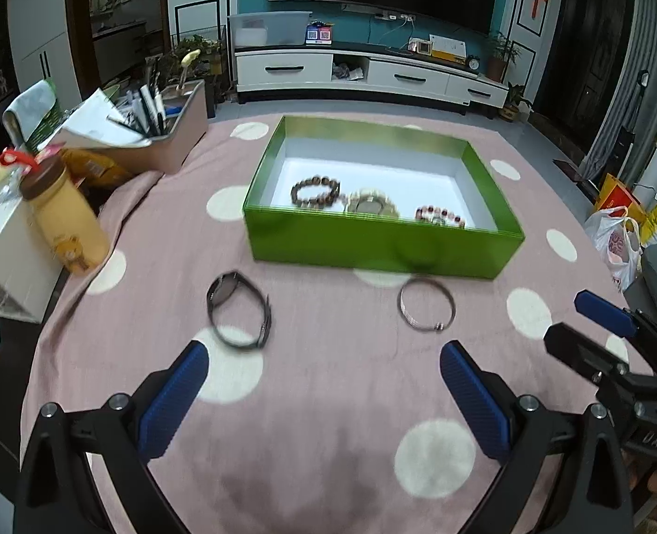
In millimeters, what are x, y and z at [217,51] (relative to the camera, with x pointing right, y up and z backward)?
(-715, 1392, -1356)

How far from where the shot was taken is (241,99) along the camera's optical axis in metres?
1.589

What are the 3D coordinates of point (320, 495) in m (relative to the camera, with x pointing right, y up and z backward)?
(-0.005, -0.169, -0.162)

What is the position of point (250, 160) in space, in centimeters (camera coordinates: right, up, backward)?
(-12.0, 16.4, -40.8)

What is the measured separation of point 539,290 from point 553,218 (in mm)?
206

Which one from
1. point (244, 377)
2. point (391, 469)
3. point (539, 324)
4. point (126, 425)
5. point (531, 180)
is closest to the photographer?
point (126, 425)

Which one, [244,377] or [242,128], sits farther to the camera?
[242,128]

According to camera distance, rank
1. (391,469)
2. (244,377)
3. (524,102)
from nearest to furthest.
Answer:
(391,469), (244,377), (524,102)

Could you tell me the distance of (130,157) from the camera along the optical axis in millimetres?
324

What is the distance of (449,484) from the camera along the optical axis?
0.166m

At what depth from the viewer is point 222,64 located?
1446mm

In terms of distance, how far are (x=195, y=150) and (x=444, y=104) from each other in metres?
2.024

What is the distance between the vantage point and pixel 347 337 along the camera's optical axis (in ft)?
0.809

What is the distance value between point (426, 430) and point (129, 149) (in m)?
0.482

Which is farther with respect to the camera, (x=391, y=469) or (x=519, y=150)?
(x=519, y=150)

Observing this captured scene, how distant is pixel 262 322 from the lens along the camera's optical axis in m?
0.249

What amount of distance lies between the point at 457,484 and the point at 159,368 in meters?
0.272

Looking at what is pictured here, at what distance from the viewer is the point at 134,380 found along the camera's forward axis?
19.8 centimetres

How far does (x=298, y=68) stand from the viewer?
1.460 m

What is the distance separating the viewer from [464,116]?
1826 millimetres

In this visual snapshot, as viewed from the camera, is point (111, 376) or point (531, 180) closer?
point (111, 376)

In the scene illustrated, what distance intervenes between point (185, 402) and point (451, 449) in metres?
0.210

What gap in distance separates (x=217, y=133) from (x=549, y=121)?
3011 millimetres
